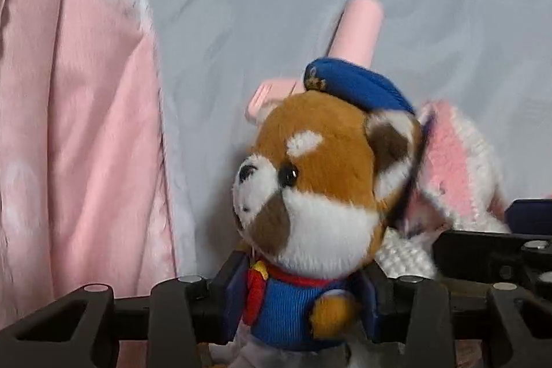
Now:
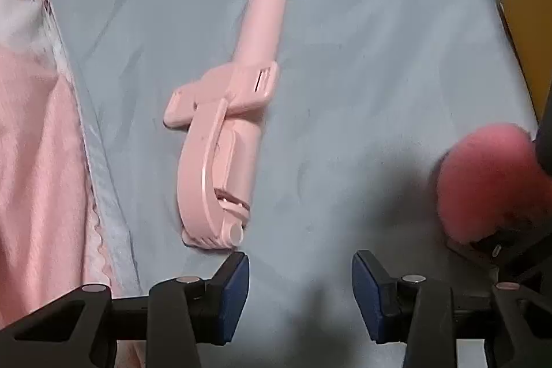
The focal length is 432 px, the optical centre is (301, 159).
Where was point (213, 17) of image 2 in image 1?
[307, 15]
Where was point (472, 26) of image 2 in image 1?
[540, 85]
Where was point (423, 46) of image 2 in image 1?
[497, 95]
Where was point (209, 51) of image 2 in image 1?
[301, 50]
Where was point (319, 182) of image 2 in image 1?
hidden
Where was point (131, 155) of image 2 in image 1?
[207, 139]
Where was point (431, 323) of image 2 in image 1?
on the gripper
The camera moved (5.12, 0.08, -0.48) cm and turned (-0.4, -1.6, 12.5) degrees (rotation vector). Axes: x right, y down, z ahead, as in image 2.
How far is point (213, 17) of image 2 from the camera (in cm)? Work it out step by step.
Match in image 1: (307, 15)
Lens distortion: too large to triangulate
Depth by eye ~ 28.0 cm
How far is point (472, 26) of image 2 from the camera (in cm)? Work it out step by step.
Match in image 1: (540, 85)
Lens distortion: too large to triangulate
Depth by eye ~ 30.8 cm
